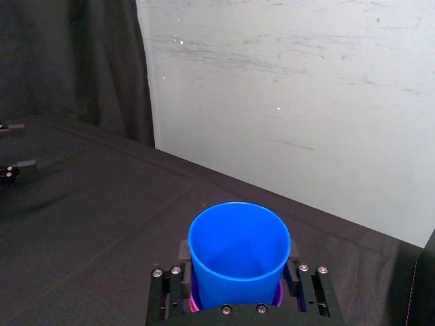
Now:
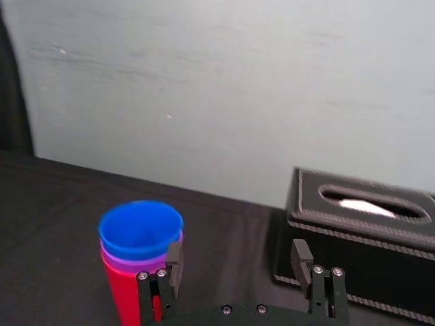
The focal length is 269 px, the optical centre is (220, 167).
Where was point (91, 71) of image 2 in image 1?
[205, 61]
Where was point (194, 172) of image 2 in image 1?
[300, 170]
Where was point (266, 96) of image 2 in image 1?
[406, 88]
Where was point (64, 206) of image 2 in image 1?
[169, 203]
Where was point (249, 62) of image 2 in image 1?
[387, 44]
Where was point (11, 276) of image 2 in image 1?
[119, 272]
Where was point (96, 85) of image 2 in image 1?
[208, 75]
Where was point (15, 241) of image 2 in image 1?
[126, 235]
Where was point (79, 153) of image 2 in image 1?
[189, 140]
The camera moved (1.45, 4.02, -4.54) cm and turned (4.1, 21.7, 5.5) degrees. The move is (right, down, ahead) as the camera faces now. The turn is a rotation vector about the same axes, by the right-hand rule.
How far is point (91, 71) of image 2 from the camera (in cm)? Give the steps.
Same point in image 1: (205, 61)
Lens distortion: small
With the camera's turn undone = (205, 61) rotated by (-4.1, -21.7, -5.5) degrees = (87, 80)
Parallax in y = 80 - 71 = 9 px, too small to triangulate
Estimated depth ≈ 73.7 cm
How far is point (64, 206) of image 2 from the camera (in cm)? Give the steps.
Same point in image 1: (169, 203)
Lens distortion: small
With the camera's turn undone = (169, 203) rotated by (-4.1, -21.7, -5.5) degrees = (53, 242)
Parallax in y = 242 - 206 = 36 px
Pixels from centre = 242 - 167 = 75 px
Depth = (focal length × move down - pixels from centre × move ahead) / parallax = (269 × 4.02 - 75 × (-4.54)) / 36 = (1081.38 - (-340.5)) / 36 = 1421.88 / 36 = 39.5 cm
